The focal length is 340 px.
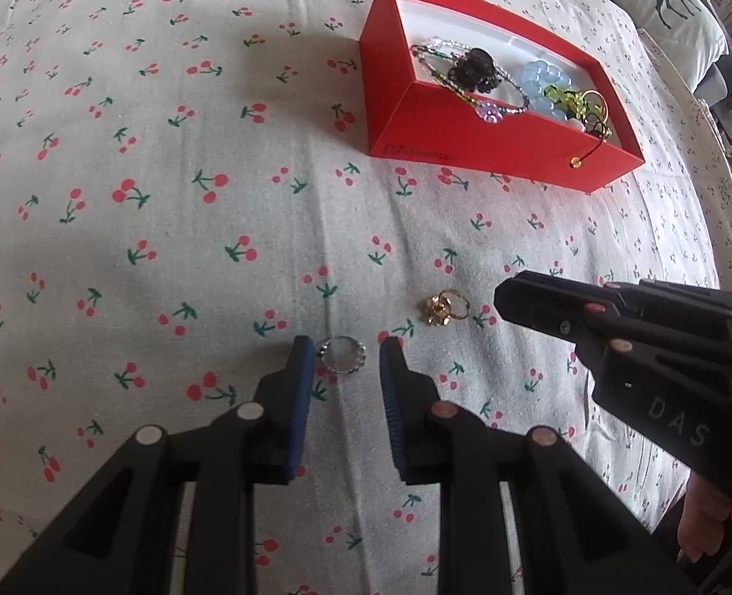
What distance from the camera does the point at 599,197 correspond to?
0.663 feet

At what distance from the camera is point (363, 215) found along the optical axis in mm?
145

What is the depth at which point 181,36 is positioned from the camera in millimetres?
125

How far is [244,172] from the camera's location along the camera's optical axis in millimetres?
126

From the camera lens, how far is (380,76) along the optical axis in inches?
5.24

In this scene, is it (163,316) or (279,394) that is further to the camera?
(163,316)

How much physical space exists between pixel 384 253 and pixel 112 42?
0.676 ft

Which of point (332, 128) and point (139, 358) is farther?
point (332, 128)

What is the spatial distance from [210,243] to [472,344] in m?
0.121

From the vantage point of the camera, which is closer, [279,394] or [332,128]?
[279,394]

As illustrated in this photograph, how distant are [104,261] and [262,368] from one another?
0.077 meters

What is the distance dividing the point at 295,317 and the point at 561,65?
0.239 meters

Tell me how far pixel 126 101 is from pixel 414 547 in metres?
0.248

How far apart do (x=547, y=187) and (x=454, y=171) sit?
0.074m

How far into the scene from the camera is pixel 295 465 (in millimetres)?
72

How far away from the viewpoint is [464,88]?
0.133m

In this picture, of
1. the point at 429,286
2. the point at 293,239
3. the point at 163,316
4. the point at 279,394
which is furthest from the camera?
the point at 429,286

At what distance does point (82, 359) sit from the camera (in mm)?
95

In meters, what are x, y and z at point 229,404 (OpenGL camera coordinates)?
(-0.050, -0.041, -0.113)

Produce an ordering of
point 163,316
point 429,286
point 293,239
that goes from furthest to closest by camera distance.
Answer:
point 429,286
point 293,239
point 163,316

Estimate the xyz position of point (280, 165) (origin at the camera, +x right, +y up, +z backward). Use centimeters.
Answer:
(-3.6, 5.6, -13.2)

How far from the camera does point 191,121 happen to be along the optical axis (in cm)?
12.1

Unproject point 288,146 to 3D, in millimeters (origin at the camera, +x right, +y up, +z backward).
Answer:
(-34, 67, -135)
